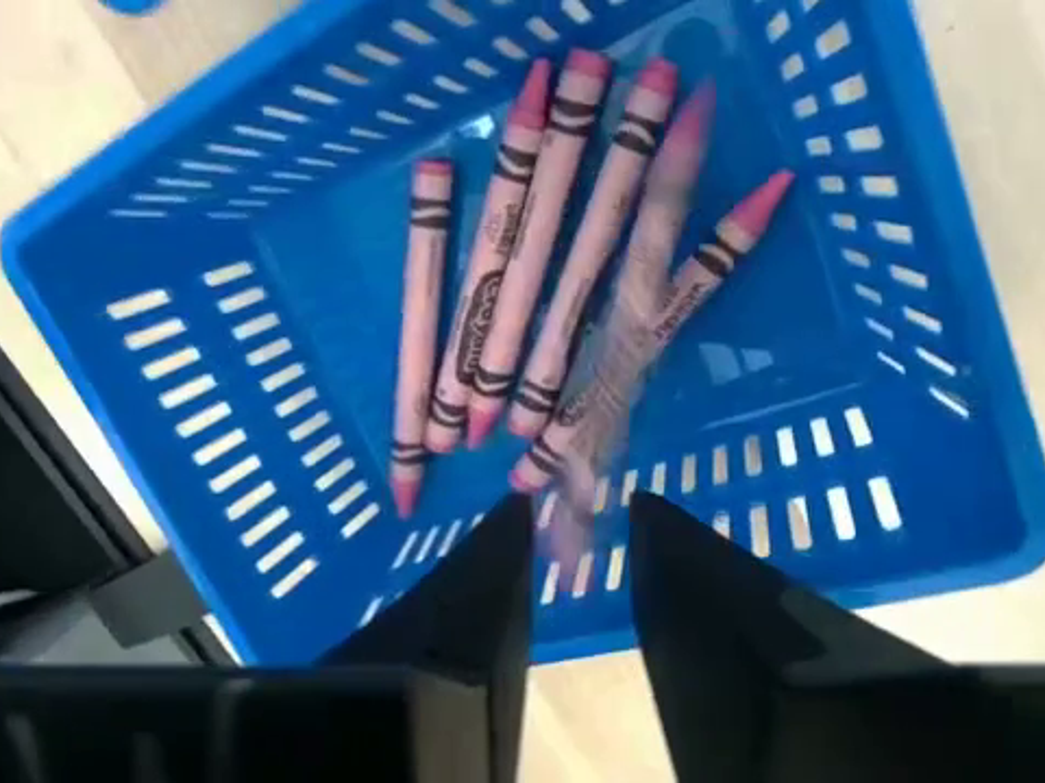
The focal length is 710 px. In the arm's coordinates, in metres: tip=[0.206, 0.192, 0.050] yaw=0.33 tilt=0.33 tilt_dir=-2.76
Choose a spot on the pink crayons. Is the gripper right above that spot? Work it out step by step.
Pink crayons: at (506, 283)
Spot straight below the gripper: (651, 393)
Error right in the image ≈ -0.031 m
Error up in the image ≈ 0.023 m
Image right, in the arm's axes = (cos(yaw), sin(yaw)) = (cos(0.33), sin(0.33)) = (0.946, 0.324)
Image up, in the arm's axes = (-sin(yaw), cos(yaw)) = (-0.324, 0.946)
Move = error right · image right + error up · image up = -0.031 · (0.946, 0.324) + 0.023 · (-0.324, 0.946) = (-0.037, 0.012) m
Goal = tip + move = (0.206, 0.192) + (-0.037, 0.012) = (0.169, 0.204) m
Distance to move = √((-0.037)² + 0.012²) = 0.039 m
Lined up (within 0.02 m)? 0.039 ≥ 0.02, so no
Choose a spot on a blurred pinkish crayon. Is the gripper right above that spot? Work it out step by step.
Blurred pinkish crayon: at (638, 327)
Spot straight below the gripper: (651, 393)
Error right in the image ≈ -0.003 m
Error up in the image ≈ 0.016 m
Image right, in the arm's axes = (cos(yaw), sin(yaw)) = (cos(0.33), sin(0.33)) = (0.946, 0.324)
Image up, in the arm's axes = (-sin(yaw), cos(yaw)) = (-0.324, 0.946)
Move = error right · image right + error up · image up = -0.003 · (0.946, 0.324) + 0.016 · (-0.324, 0.946) = (-0.008, 0.014) m
Goal = tip + move = (0.206, 0.192) + (-0.008, 0.014) = (0.198, 0.206) m
Distance to move = √((-0.008)² + 0.014²) = 0.016 m
Lined up (within 0.02 m)? 0.016 < 0.02, so yes
